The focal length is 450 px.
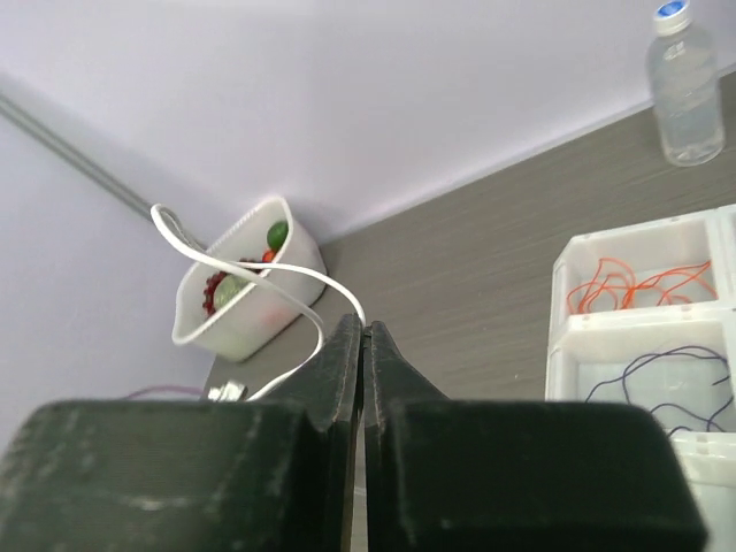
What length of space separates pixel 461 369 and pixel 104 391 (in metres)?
0.73

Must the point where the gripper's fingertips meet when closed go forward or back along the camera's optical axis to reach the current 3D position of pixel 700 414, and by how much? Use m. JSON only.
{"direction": "forward", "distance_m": 0.275}

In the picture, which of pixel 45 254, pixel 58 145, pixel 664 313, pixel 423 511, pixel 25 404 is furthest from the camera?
pixel 58 145

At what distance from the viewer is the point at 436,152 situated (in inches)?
33.54

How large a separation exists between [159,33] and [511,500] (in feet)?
2.97

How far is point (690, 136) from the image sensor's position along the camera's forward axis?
1.835 feet

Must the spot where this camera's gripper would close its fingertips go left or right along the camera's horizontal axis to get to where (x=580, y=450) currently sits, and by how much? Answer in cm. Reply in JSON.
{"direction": "right", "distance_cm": 1.8}

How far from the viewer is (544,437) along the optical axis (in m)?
0.03

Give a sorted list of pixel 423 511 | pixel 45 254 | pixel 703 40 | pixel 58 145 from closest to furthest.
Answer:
pixel 423 511 < pixel 703 40 < pixel 45 254 < pixel 58 145

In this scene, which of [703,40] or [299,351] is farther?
[299,351]

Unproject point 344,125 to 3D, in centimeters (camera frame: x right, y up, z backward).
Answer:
(-4.7, 27.8, -83.7)

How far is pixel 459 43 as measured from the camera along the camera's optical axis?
692 mm

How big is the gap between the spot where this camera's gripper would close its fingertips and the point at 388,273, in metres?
0.69

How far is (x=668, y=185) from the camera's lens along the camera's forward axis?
1.939 ft

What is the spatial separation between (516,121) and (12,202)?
0.96 meters

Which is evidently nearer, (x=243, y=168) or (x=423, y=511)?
(x=423, y=511)

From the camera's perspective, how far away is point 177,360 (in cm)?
105.1

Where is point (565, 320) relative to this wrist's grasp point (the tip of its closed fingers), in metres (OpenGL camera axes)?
(0.232, -0.035, -0.376)

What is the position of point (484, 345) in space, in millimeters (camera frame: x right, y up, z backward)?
(159, -97, -623)

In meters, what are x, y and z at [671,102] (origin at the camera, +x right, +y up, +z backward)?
(0.361, 0.207, -0.534)

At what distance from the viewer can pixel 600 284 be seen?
0.56m

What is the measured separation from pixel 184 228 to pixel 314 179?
16.00 inches

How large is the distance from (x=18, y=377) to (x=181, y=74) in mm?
618

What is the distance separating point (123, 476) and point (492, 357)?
1.998 feet

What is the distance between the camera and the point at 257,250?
42.13 inches

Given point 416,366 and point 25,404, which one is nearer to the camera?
point 416,366

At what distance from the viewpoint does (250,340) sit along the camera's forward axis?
922mm
